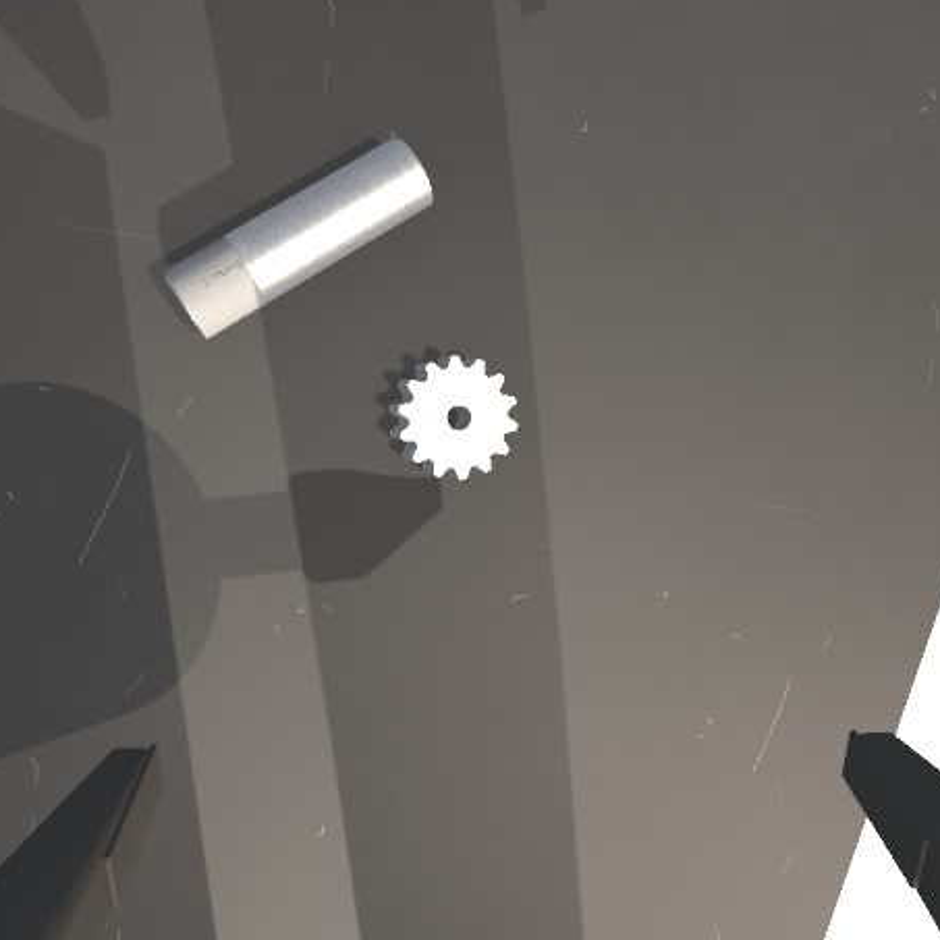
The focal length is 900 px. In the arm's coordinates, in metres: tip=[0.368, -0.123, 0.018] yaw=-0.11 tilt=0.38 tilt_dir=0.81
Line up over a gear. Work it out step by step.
Gear: pixel (472, 422)
Where the gripper would land: (371, 592)
Gap right in the picture ~ 0.024 m
Gap up in the picture ~ 0.044 m
Picture right, in the arm's axes = (cos(yaw), sin(yaw)) = (cos(-0.11), sin(-0.11)) = (0.994, -0.110)
Picture up, in the arm's axes = (-sin(yaw), cos(yaw)) = (0.110, 0.994)
Move = gap right * picture right + gap up * picture up = 0.024 * (0.994, -0.110) + 0.044 * (0.110, 0.994) = (0.029, 0.041) m
Target = tip + move = (0.368, -0.123) + (0.029, 0.041) = (0.397, -0.082) m
Length of the move = sqrt(0.029**2 + 0.041**2) = 0.050 m
Lined up already (within 0.02 m)? 0.050 >= 0.02, so no
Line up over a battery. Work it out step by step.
Battery: pixel (299, 237)
Where the gripper would land: (371, 592)
Gap right in the picture ~ -0.019 m
Gap up in the picture ~ 0.087 m
Picture right, in the arm's axes = (cos(yaw), sin(yaw)) = (cos(-0.11), sin(-0.11)) = (0.994, -0.110)
Picture up, in the arm's axes = (-sin(yaw), cos(yaw)) = (0.110, 0.994)
Move = gap right * picture right + gap up * picture up = -0.019 * (0.994, -0.110) + 0.087 * (0.110, 0.994) = (-0.009, 0.089) m
Target = tip + move = (0.368, -0.123) + (-0.009, 0.089) = (0.359, -0.034) m
Length of the move = sqrt((-0.009)**2 + 0.089**2) = 0.089 m
Lined up already (within 0.02 m)? 0.089 >= 0.02, so no
